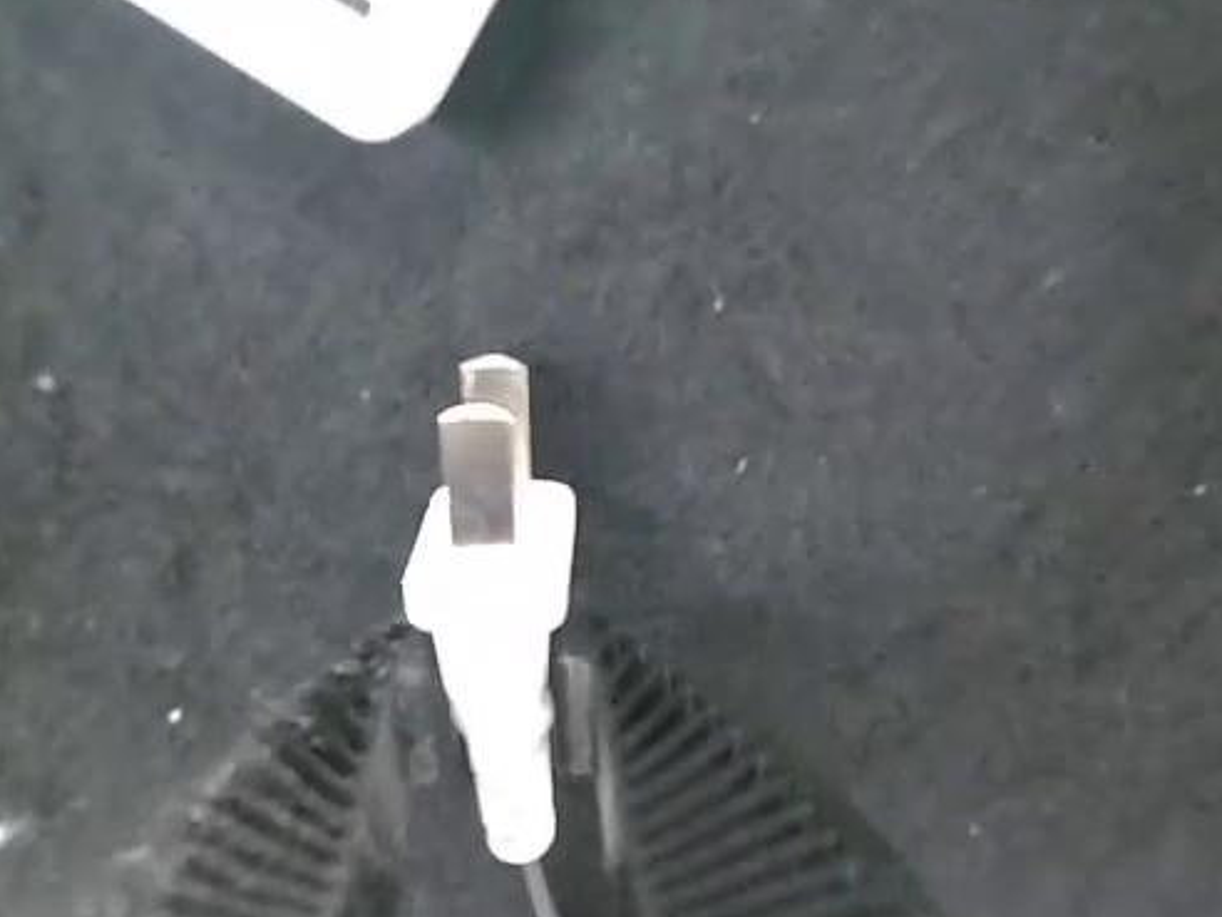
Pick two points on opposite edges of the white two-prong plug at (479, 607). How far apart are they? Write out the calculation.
Physical span: about 1.5 cm
Endpoints: (404, 602), (565, 614)
Span in the image = sqrt((565 - 404)^2 + (614 - 602)^2) = 161 px
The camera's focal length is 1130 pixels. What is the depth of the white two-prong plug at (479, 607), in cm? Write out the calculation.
Distance from the camera = focal length * physical span / span in the image = 1130 * 1.5 / 161 = 10.5 cm
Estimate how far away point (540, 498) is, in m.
0.106
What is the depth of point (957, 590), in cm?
12.2
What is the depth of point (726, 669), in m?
0.123
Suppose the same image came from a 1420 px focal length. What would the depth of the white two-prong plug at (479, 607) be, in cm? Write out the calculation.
Distance from the camera = focal length * physical span / span in the image = 1420 * 1.5 / 161 = 13.2 cm
